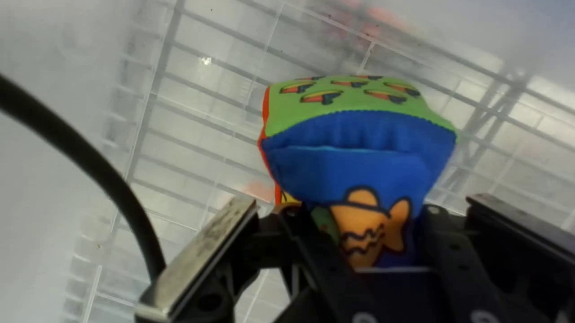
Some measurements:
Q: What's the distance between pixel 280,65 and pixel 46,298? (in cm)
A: around 26.9 cm
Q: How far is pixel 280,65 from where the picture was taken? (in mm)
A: around 210 mm
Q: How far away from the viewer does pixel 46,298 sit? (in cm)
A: around 27.1 cm
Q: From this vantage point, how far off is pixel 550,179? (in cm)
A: around 23.4 cm
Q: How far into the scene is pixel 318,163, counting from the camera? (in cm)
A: around 11.2 cm
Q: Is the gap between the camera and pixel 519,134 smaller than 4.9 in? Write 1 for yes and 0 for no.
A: 0
